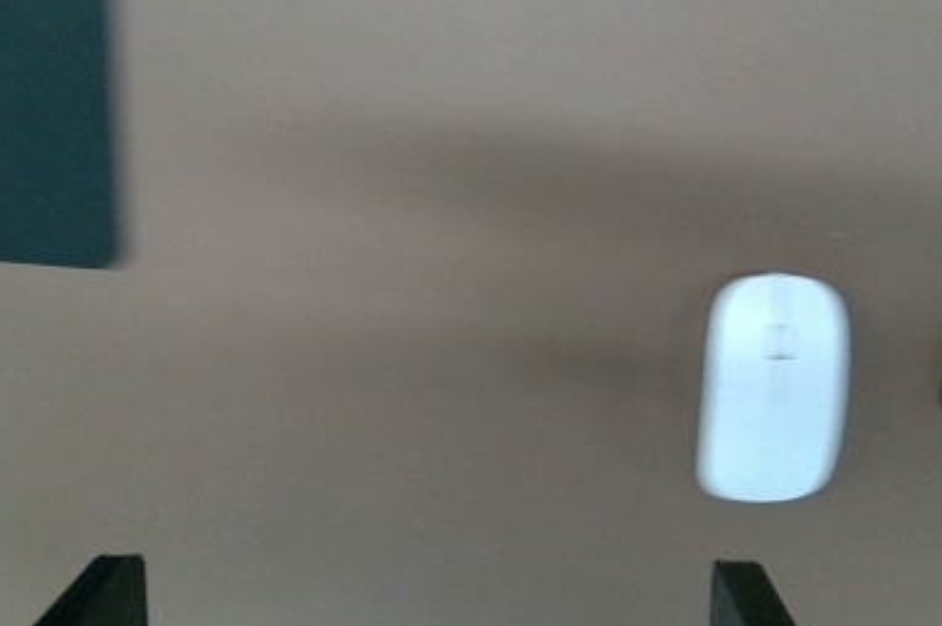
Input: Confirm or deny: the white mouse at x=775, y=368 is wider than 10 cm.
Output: Nope
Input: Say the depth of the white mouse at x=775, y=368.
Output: 42.8 cm
